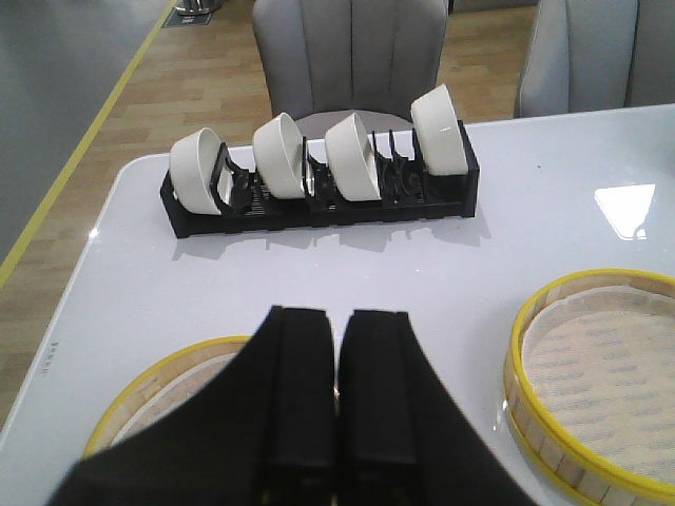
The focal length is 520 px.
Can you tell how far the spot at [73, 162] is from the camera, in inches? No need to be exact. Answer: 95
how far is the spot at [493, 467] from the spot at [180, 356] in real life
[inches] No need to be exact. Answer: 18
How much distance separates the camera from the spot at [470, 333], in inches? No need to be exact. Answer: 22
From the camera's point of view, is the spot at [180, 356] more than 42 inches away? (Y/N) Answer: N
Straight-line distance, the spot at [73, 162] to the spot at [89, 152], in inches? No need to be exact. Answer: 5
